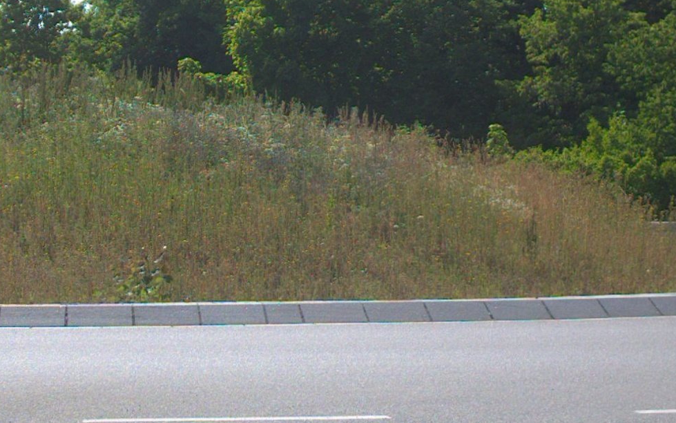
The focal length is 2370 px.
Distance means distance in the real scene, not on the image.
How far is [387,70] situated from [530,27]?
4607 millimetres

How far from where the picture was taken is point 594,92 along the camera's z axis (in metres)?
67.0

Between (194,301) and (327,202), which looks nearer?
(194,301)

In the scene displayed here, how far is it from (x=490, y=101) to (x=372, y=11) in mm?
4388

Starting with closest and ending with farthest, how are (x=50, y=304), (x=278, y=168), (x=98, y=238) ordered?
(x=50, y=304) < (x=98, y=238) < (x=278, y=168)

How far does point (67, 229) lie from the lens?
24.6 meters

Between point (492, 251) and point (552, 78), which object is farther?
point (552, 78)

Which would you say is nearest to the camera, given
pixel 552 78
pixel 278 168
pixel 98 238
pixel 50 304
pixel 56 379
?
pixel 56 379

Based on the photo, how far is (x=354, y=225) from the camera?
24.7m

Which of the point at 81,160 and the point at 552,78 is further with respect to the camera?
the point at 552,78

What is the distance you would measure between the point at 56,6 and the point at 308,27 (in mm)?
13077

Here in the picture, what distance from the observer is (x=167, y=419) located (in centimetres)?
1229

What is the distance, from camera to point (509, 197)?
26.0m

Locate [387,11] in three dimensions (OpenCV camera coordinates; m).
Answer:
(1.47, -5.93, 70.61)

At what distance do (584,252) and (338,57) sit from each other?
45.3 metres

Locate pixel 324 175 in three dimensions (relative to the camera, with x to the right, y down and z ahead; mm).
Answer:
(-147, -395, 26089)

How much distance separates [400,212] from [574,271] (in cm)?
390

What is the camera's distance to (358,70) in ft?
236

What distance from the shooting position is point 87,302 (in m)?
19.2

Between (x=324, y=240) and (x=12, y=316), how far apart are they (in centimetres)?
647

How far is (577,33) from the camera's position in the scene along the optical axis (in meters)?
67.2

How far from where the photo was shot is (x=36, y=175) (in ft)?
84.7

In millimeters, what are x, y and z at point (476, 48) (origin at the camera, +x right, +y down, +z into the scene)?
(4022, -4687, 68681)
